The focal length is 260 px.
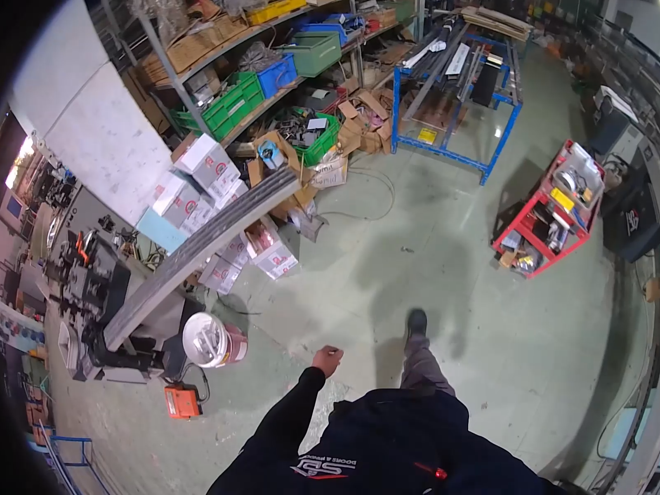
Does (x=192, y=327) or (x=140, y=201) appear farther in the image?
(x=192, y=327)

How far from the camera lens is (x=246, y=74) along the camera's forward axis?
1.20 metres

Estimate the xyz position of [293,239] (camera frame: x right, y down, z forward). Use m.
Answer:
(-0.262, -0.058, 1.795)

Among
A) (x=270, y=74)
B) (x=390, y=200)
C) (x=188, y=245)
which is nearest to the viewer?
(x=188, y=245)

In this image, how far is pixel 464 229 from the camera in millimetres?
1552

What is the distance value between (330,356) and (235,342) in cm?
92.6

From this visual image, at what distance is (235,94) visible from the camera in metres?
1.19

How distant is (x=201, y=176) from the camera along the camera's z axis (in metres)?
1.17

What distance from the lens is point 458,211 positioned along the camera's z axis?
162.4 cm

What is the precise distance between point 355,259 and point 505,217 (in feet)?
3.69

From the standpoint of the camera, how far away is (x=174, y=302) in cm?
126.6

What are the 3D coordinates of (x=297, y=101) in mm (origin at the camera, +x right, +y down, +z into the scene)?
(-338, -1297, 1995)

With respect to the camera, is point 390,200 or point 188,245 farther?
point 390,200

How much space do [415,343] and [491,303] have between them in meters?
0.69

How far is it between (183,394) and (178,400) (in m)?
0.06

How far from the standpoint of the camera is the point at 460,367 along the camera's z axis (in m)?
1.22

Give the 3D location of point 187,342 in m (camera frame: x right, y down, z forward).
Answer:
(-0.860, 0.543, 1.251)

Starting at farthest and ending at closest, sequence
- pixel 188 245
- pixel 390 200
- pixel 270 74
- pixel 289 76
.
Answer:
pixel 390 200
pixel 289 76
pixel 270 74
pixel 188 245

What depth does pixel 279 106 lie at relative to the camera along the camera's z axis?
2.02m

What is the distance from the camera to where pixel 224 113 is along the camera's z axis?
3.910ft

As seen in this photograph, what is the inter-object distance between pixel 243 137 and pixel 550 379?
9.070 ft

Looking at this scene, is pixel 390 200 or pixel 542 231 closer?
pixel 542 231

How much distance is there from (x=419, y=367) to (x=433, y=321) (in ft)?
2.29
